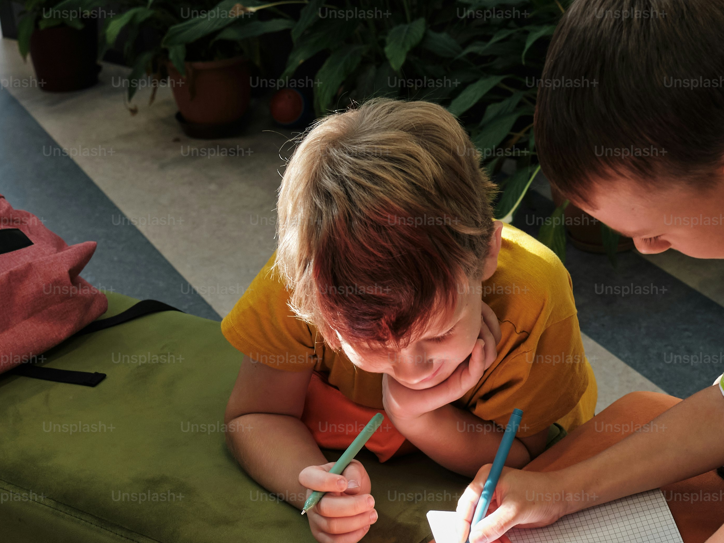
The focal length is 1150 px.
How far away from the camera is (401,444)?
55.4 inches

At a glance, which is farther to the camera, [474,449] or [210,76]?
[210,76]

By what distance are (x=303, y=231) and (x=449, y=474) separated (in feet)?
1.29

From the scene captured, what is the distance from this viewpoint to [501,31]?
122 inches

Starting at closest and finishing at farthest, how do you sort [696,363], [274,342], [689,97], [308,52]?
[689,97] → [274,342] → [696,363] → [308,52]

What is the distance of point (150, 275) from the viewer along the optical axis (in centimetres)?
310

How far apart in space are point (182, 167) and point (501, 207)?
1339 millimetres

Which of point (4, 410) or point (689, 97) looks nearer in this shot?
point (689, 97)

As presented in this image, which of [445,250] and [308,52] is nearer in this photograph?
[445,250]

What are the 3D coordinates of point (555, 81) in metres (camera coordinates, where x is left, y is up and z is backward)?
(-0.17, 0.16, -0.98)

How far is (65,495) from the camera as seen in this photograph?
134cm

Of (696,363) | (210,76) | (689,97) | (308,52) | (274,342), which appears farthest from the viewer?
(210,76)

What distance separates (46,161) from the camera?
12.7 ft

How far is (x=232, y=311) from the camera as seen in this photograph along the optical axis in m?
1.36

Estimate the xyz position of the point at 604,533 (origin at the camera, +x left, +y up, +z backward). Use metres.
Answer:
(-0.26, -0.28, -1.21)

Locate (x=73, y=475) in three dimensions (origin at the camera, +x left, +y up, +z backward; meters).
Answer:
(0.34, -0.24, -1.36)

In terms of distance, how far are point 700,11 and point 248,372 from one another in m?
0.70

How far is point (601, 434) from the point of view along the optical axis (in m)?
1.37

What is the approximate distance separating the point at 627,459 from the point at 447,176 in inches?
14.7

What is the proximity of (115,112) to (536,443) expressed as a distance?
3.21 metres

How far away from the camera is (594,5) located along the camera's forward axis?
97 centimetres

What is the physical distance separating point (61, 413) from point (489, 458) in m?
0.56

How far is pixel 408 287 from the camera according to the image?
3.70 feet
